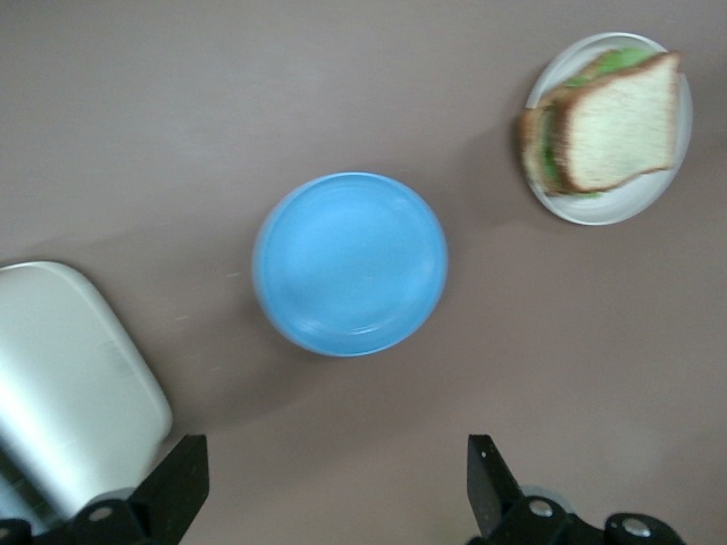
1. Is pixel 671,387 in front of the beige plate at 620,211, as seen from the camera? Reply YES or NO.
NO.
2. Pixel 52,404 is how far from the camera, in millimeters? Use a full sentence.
Pixel 52,404 is at a depth of 321 millimeters.
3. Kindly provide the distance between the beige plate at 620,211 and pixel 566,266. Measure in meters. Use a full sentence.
The straight-line distance between the beige plate at 620,211 and pixel 566,266 is 0.087 meters.
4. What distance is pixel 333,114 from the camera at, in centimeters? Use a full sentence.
In this image, the depth of pixel 333,114 is roughly 44.3 centimeters.
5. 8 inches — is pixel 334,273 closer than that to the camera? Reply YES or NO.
NO.
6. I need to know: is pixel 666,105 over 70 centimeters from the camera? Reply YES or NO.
NO.
